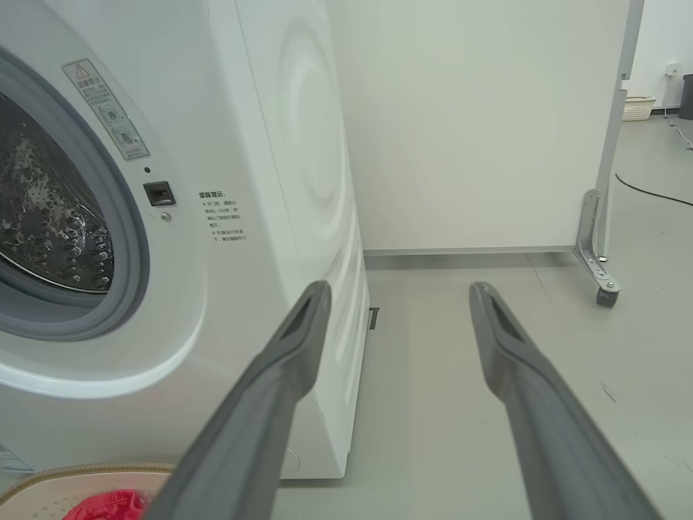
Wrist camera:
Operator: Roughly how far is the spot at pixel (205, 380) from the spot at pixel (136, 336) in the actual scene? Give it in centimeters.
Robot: 9.0 centimeters
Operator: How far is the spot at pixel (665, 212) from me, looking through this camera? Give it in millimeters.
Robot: 1090 millimeters
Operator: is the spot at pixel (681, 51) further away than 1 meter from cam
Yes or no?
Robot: Yes
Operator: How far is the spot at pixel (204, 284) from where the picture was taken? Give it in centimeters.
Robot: 34.0 centimeters
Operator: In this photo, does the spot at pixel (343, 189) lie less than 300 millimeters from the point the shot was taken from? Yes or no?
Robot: No
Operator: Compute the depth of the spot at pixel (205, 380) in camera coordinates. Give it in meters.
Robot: 0.408 meters
